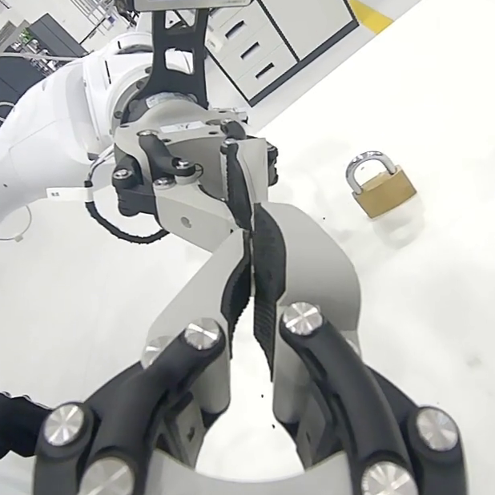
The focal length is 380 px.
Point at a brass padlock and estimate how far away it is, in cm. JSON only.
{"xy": [386, 190], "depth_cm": 31.4}
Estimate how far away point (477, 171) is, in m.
0.292
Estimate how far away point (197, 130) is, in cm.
21.5
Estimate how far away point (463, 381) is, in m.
0.221
